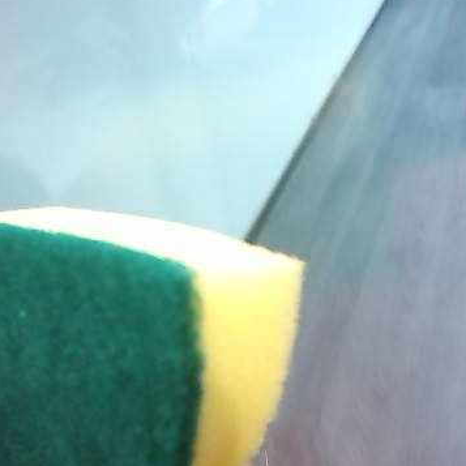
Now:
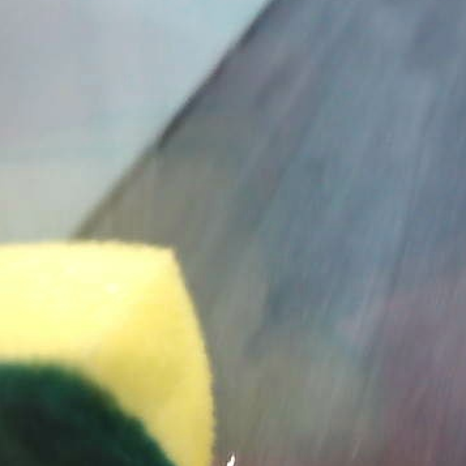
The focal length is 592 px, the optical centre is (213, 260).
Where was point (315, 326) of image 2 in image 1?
[429, 417]
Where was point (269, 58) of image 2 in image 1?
[332, 164]
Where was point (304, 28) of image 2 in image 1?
[360, 132]
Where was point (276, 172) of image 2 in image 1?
[358, 269]
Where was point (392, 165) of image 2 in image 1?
out of view
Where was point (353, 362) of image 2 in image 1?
out of view
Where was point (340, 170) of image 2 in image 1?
[422, 256]
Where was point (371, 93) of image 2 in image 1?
[438, 179]
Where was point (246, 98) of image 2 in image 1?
[316, 205]
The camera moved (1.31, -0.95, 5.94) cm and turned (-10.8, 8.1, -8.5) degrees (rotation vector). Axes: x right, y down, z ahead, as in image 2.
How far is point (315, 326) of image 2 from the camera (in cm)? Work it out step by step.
Match in image 1: (429, 417)
Lens distortion: small
Corrected for the turn = (429, 417) rotated by (10.8, -8.1, 8.5) degrees = (317, 320)
Disparity in y = 320 - 326 = -6 px, too small to triangulate
Depth by eye ≈ 119.9 cm
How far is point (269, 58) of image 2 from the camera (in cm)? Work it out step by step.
Match in image 1: (332, 164)
Lens distortion: small
Corrected for the turn = (332, 164) rotated by (10.8, -8.1, 8.5) degrees = (272, 61)
Disparity in x = 272 - 269 = 3 px, too small to triangulate
Depth by eye ≈ 193.4 cm
